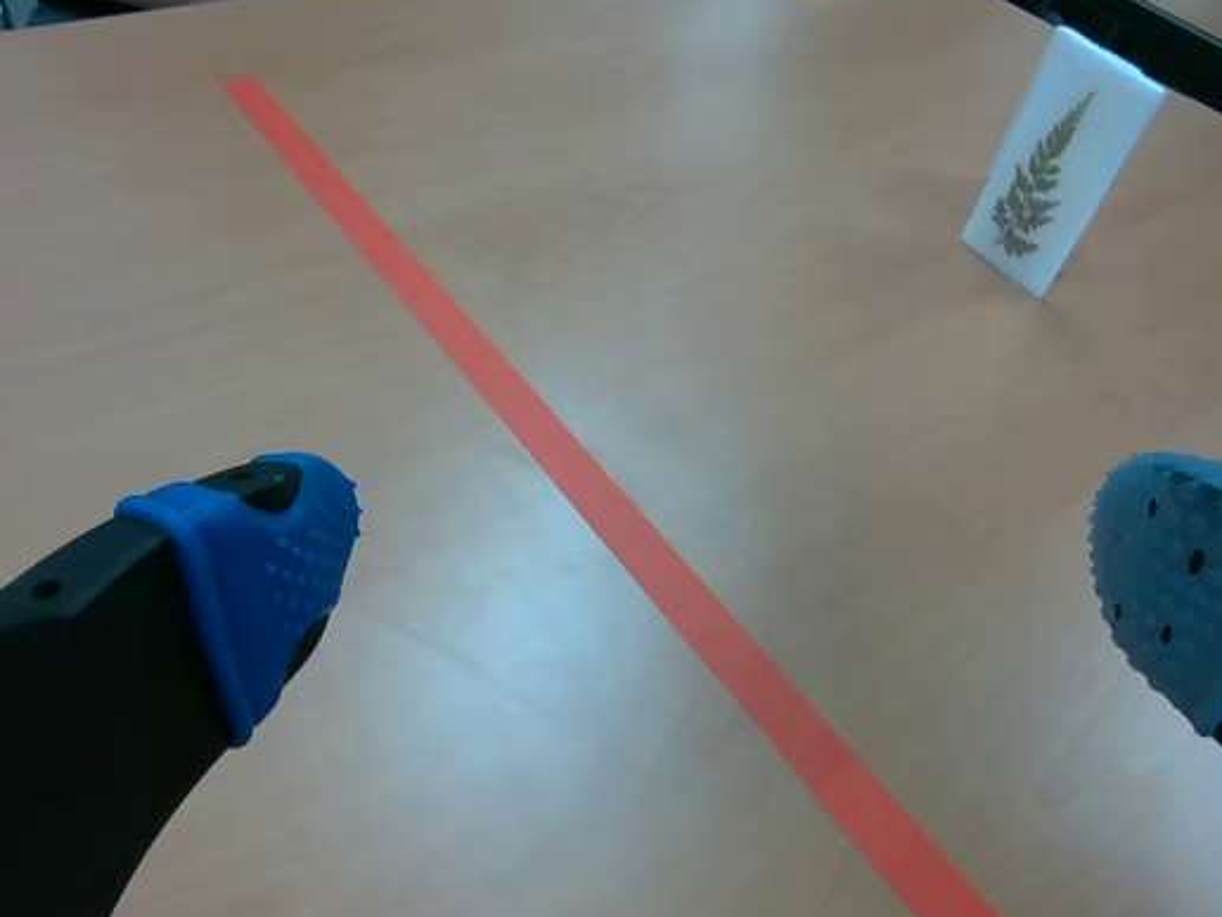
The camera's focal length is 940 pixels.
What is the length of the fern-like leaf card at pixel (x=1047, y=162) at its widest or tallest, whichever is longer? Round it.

11cm

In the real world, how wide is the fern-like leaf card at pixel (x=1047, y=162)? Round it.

6cm

